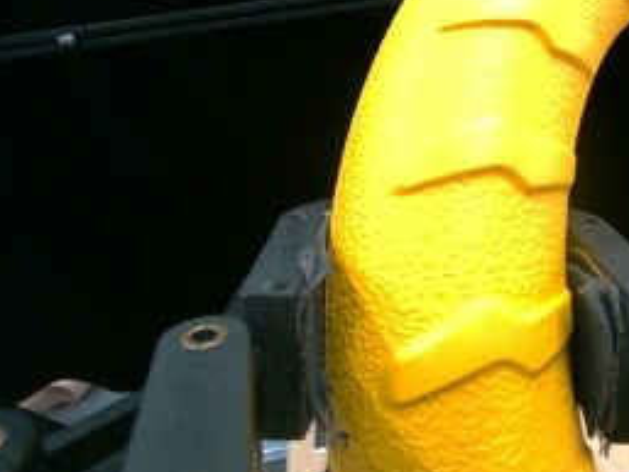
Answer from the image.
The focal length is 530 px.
Operator: What depth would a depth sensor at the camera report for point x=561, y=74, in centimeters? Number only.
Robot: 7.7
Operator: What depth would a depth sensor at the camera report for point x=571, y=394, in centimeters? Number only.
Robot: 7.8
Operator: What depth would a depth sensor at the camera report for point x=515, y=101, in centimeters? Number only.
Robot: 7.4
